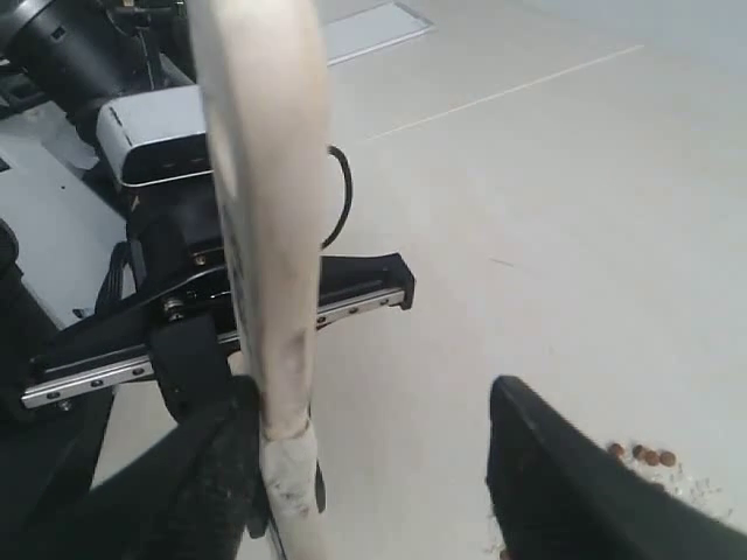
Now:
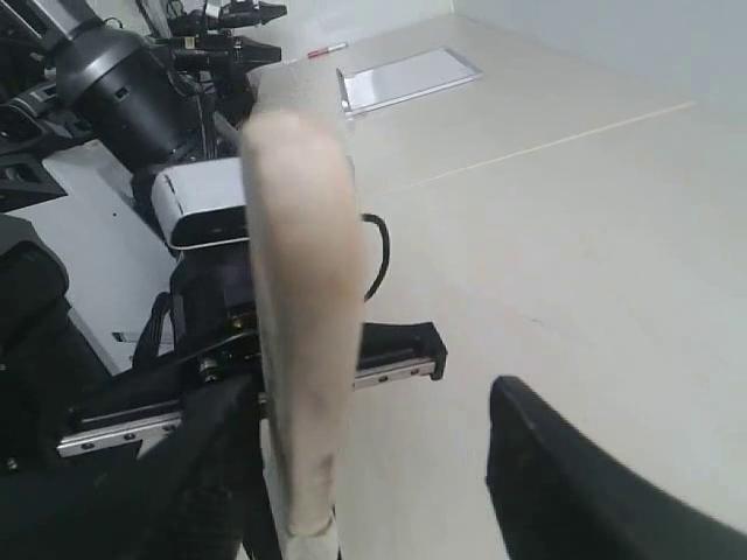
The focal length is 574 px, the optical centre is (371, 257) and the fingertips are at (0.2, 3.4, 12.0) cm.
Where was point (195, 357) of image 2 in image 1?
[159, 298]
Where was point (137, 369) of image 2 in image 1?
[99, 314]
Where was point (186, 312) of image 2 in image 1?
[145, 255]
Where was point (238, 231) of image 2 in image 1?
[193, 165]
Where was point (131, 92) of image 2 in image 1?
[68, 33]
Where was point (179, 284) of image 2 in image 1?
[135, 228]
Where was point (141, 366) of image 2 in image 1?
[104, 311]
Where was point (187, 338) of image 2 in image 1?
[149, 281]
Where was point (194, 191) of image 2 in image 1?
[142, 122]
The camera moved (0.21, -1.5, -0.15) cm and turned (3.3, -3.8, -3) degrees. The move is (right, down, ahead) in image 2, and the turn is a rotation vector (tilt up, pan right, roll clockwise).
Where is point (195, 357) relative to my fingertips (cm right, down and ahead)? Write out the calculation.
In image 1: (159, 298)
Lens distortion: small
With the camera's turn undone = (159, 298) rotated by (-3.3, 3.8, 3) degrees = (198, 320)
Shift in y = 320 - 357 = -37 px
Pixels from centre = 320 - 257 = 63 px
Depth = (focal length * move down - pixels from centre * move ahead) / shift = (574 * (-1.5) - 63 * (-0.15)) / (-37) = (-861 - (-9.45)) / (-37) = -851.55 / (-37) = 23.0 cm
Right of the camera = (x - centre x) * depth / focal length = (195 - 371) * 23.0 / 574 = -7.1 cm
Down from the camera = (y - centre y) * depth / focal length = (357 - 257) * 23.0 / 574 = 4.0 cm
From the fingertips = (right, down, depth) - fingertips = (-7.1, 4.0, 23.0) - (0.2, 3.4, 12.0) = (-7.3, 0.6, 11.0) cm
Would closing now pinch that exact spot? no
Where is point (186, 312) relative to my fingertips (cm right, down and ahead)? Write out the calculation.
In image 1: (145, 255)
Lens distortion: small
With the camera's turn undone = (145, 255) rotated by (-3.3, 3.8, 3) degrees = (187, 277)
Shift in y = 277 - 312 = -35 px
Pixels from centre = 277 - 257 = 20 px
Depth = (focal length * move down - pixels from centre * move ahead) / shift = (574 * (-1.5) - 20 * (-0.15)) / (-35) = (-861 - (-3)) / (-35) = -858 / (-35) = 24.5 cm
Right of the camera = (x - centre x) * depth / focal length = (186 - 371) * 24.5 / 574 = -7.9 cm
Down from the camera = (y - centre y) * depth / focal length = (312 - 257) * 24.5 / 574 = 2.3 cm
From the fingertips = (right, down, depth) - fingertips = (-7.9, 2.3, 24.5) - (0.2, 3.4, 12.0) = (-8.1, -1.1, 12.5) cm
Would closing now pinch that exact spot? no
